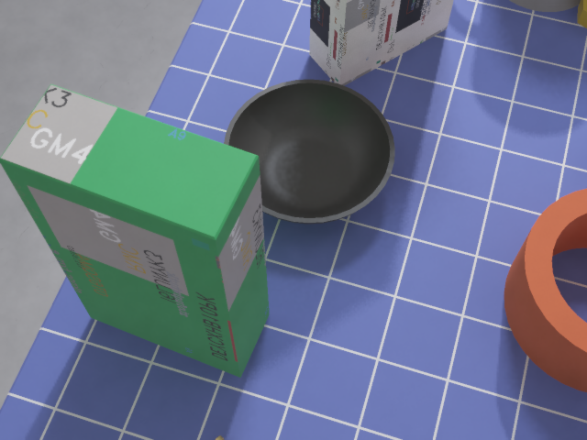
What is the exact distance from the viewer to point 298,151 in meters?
0.515

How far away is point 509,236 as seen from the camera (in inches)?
19.34

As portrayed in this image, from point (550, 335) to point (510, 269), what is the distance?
61mm

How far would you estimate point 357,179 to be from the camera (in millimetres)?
503

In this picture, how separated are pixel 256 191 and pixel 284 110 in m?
0.191

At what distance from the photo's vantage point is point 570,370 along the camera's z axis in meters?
0.431

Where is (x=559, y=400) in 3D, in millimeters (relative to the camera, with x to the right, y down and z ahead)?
(144, 98, 443)

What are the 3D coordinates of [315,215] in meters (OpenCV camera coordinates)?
(0.013, -0.002, 0.485)

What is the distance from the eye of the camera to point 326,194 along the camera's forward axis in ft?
1.642

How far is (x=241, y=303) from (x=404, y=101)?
218 mm

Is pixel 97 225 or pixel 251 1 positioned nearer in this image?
pixel 97 225

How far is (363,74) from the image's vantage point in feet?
1.799

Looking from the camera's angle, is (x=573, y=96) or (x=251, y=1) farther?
(x=251, y=1)

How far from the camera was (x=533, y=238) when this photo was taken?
0.437m

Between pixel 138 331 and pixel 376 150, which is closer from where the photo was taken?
pixel 138 331

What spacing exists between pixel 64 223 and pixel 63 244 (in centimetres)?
2.7

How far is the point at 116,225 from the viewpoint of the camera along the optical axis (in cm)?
32.9
